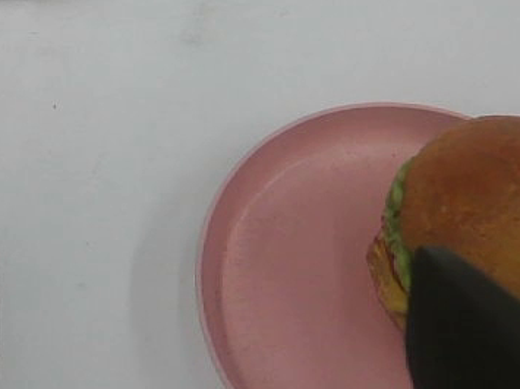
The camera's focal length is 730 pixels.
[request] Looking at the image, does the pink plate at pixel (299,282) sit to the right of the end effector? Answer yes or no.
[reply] yes
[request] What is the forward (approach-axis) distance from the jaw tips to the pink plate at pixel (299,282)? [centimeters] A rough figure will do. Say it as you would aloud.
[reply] twenty-one centimetres
